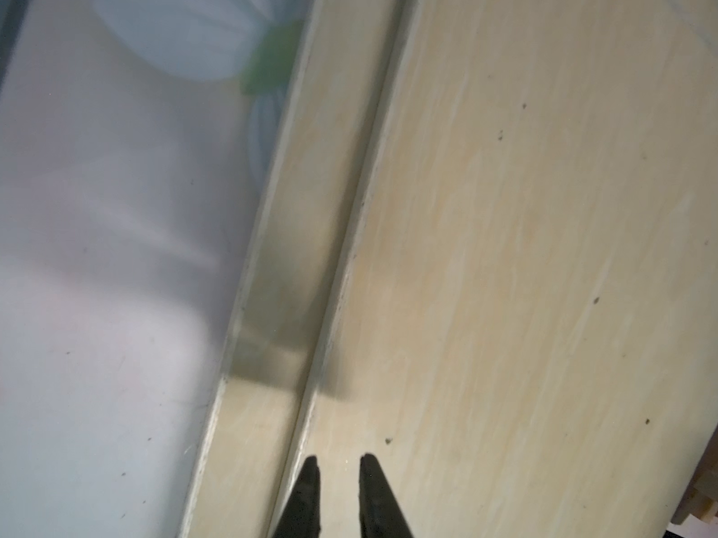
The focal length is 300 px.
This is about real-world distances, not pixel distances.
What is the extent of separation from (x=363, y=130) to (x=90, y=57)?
8.6cm

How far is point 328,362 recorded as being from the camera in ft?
0.383

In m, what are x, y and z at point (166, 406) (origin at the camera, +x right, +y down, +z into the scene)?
(-0.075, 0.050, 0.111)

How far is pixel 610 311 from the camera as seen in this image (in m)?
0.168

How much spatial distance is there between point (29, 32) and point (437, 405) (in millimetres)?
183

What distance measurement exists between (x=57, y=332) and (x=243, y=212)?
2.88 inches

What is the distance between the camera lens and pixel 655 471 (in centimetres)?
21.6

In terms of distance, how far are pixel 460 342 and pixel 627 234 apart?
0.104 m

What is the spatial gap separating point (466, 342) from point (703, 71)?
0.542 feet

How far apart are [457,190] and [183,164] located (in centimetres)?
10.1

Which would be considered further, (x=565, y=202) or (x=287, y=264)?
(x=565, y=202)

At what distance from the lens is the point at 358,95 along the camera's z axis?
0.108 meters

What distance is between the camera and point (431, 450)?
13.7 cm

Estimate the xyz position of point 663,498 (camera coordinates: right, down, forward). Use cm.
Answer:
(22.3, 15.7, 22.8)

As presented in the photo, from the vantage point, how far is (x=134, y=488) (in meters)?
0.111

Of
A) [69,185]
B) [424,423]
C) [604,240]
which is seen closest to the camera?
[69,185]

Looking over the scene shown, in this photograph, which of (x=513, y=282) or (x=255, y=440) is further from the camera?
(x=513, y=282)

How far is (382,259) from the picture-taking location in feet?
0.386

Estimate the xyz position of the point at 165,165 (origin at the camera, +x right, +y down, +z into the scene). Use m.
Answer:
(-0.066, -0.033, 0.101)

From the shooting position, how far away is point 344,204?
11.2 cm

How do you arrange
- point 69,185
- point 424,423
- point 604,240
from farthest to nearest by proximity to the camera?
point 604,240
point 424,423
point 69,185

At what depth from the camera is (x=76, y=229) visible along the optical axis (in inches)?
3.71

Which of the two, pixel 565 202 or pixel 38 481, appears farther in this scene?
pixel 565 202
